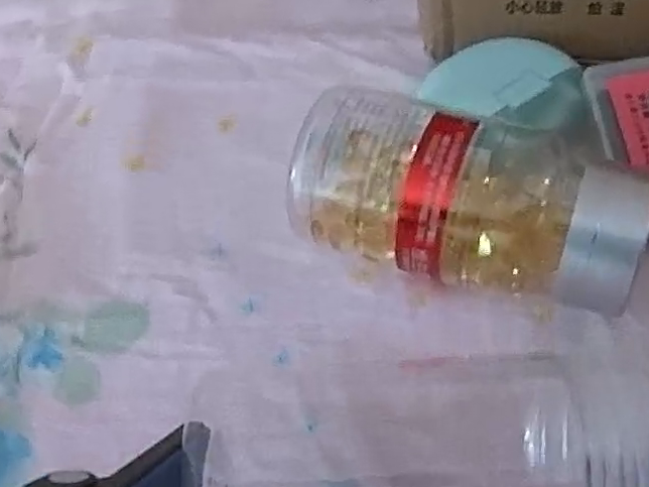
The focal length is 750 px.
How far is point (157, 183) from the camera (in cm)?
23.2
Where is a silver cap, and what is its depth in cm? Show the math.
Position in the image: (611, 223)
Opposite edges: (584, 308), (626, 171)
Size in the image = √((626 - 584)² + (308 - 171)²) = 143 px
True size ≈ 3.5 cm
Depth = focal length · true size / size in the image = 750 · 3.5 / 143 = 18.4 cm
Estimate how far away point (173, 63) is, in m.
0.263
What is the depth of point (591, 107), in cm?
22.1
